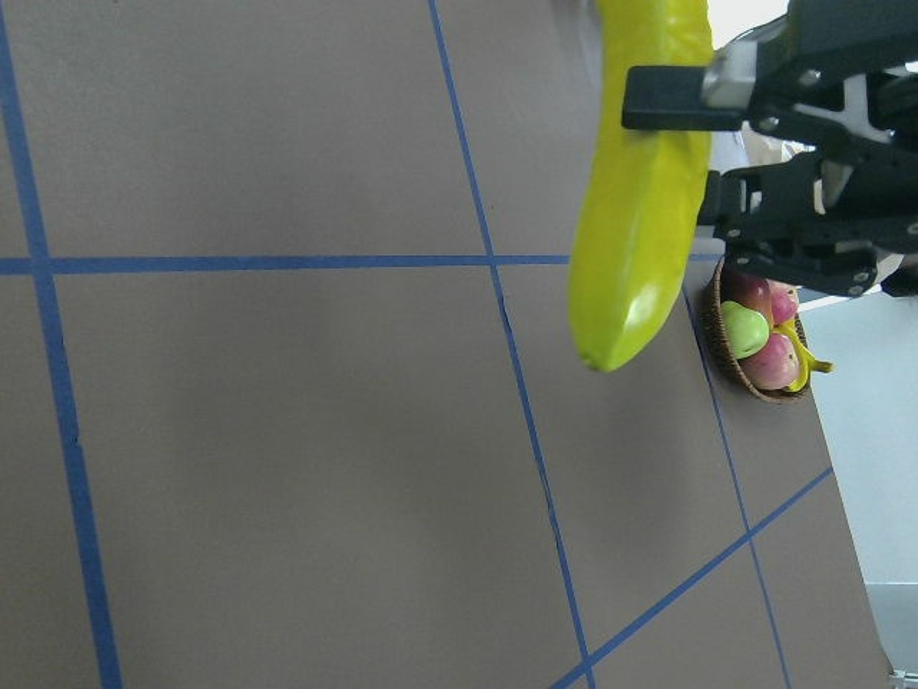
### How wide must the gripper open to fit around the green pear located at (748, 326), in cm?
5.4 centimeters.

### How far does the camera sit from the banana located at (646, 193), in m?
0.257 meters.

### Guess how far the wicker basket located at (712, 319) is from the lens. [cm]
94.5 centimeters.

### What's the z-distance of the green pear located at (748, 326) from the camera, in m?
0.919 meters.

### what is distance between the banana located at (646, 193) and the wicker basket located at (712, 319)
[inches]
29.3 inches.

